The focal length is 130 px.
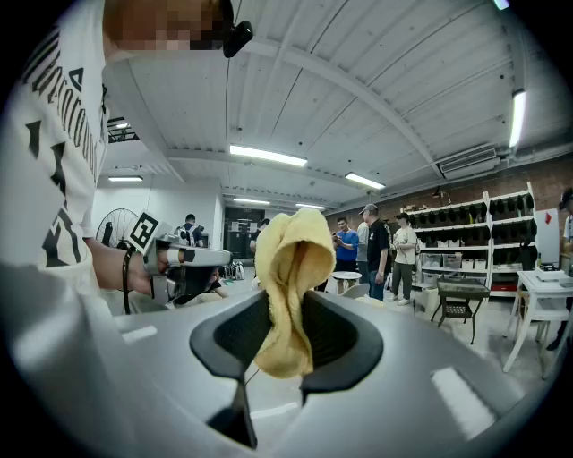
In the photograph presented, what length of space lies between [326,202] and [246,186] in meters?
3.18

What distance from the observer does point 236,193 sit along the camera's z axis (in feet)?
14.74

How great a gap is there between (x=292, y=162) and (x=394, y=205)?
3.68 metres

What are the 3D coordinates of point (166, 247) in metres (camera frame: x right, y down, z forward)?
(-0.213, 0.040, 0.183)

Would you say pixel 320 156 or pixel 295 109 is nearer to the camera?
pixel 295 109

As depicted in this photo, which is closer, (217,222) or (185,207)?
(185,207)

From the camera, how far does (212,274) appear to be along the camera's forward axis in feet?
0.77

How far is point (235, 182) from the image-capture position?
4.03 m

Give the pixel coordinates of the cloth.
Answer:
(291, 269)

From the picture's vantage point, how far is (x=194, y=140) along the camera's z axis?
197.2 cm

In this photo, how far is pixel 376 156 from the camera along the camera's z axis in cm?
236.9

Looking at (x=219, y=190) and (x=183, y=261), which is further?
(x=219, y=190)

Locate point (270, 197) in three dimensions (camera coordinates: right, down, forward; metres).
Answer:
(-0.681, -0.999, 4.850)

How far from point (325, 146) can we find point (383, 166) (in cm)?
163.4

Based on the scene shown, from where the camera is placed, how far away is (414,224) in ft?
8.78

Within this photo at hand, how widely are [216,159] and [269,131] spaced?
4.060 ft

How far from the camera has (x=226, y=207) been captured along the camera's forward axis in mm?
5100

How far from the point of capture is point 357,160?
2622 millimetres
